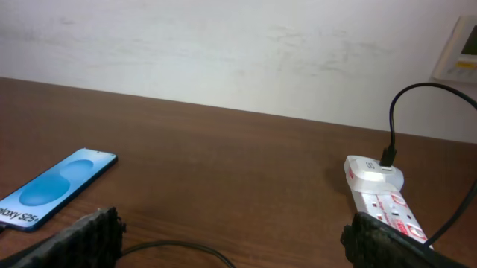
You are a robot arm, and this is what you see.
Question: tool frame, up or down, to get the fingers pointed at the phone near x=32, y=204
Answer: down

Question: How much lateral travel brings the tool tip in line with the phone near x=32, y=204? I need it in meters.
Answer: left: 0.256 m

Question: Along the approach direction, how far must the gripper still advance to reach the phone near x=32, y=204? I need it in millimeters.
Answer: approx. 161 mm

